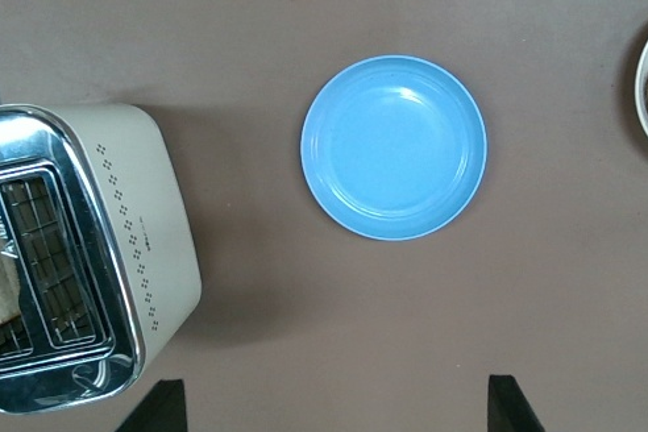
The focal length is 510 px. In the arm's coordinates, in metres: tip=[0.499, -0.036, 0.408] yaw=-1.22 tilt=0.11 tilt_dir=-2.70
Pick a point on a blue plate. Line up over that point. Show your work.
Blue plate: pixel (393, 136)
Spot straight below the gripper: (360, 178)
Offset right in the image ≈ 0.037 m
Offset up in the image ≈ 0.046 m
Image right, in the arm's axes = (cos(yaw), sin(yaw)) = (cos(-1.22), sin(-1.22)) = (0.344, -0.939)
Image up, in the arm's axes = (-sin(yaw), cos(yaw)) = (0.939, 0.344)
Move = offset right × image right + offset up × image up = 0.037 × (0.344, -0.939) + 0.046 × (0.939, 0.344) = (0.056, -0.019) m
Target = tip + move = (0.499, -0.036) + (0.056, -0.019) = (0.555, -0.055) m
Length of the move = √(0.056² + (-0.019)²) = 0.059 m
Lined up to begin with (within 0.02 m)? 0.059 ≥ 0.02, so no
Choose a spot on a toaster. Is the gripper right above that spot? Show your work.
Toaster: pixel (77, 186)
Spot straight below the gripper: (360, 178)
Offset right in the image ≈ -0.212 m
Offset up in the image ≈ 0.028 m
Image right, in the arm's axes = (cos(yaw), sin(yaw)) = (cos(-1.22), sin(-1.22)) = (0.344, -0.939)
Image up, in the arm's axes = (-sin(yaw), cos(yaw)) = (0.939, 0.344)
Move = offset right × image right + offset up × image up = -0.212 × (0.344, -0.939) + 0.028 × (0.939, 0.344) = (-0.047, 0.209) m
Target = tip + move = (0.499, -0.036) + (-0.047, 0.209) = (0.452, 0.173) m
Length of the move = √((-0.047)² + 0.209²) = 0.214 m
Lined up (within 0.02 m)? 0.214 ≥ 0.02, so no
